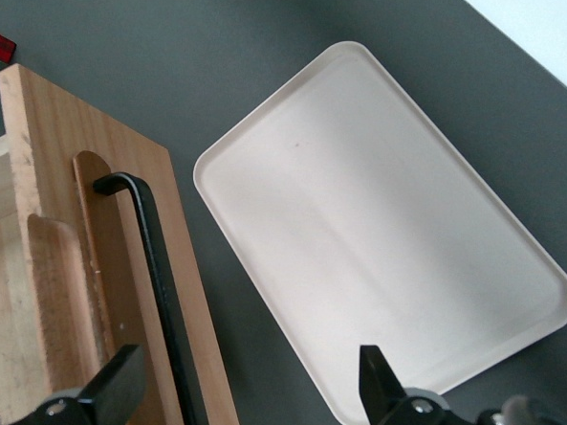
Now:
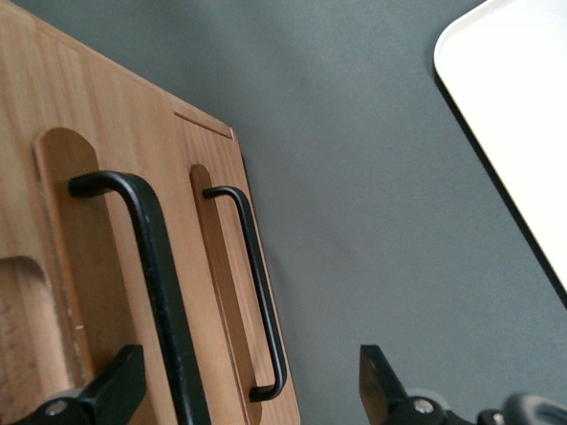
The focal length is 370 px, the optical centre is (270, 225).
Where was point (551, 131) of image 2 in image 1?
[273, 226]
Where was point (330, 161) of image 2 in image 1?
hidden
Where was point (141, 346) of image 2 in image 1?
on the gripper
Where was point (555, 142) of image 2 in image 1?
[276, 233]
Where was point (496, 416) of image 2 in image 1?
on the gripper
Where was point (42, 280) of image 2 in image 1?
moved
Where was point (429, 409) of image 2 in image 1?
on the gripper
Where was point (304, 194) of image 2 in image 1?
hidden
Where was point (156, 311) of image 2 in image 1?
moved
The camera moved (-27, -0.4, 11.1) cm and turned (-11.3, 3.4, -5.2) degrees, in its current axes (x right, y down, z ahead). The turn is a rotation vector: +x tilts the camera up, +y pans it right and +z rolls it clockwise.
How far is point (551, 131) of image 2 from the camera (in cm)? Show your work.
Match in image 1: (273, 226)
Lens distortion: small
Without the rotation = (273, 226) rotated by (11.3, -3.4, 5.2) degrees = (254, 151)
Shift in x = 254 - 551 = -297 px
Pixels from centre = 254 - 270 = -16 px
Depth = (focal length * move right - pixels from centre * move ahead) / shift = (370 * (-27) - (-16) * 11.1) / (-297) = (-9990 - (-177.6)) / (-297) = -9812.4 / (-297) = 33.0 cm
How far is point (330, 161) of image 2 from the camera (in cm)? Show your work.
Match in image 1: hidden, so can't triangulate
Estimated depth: about 38.2 cm
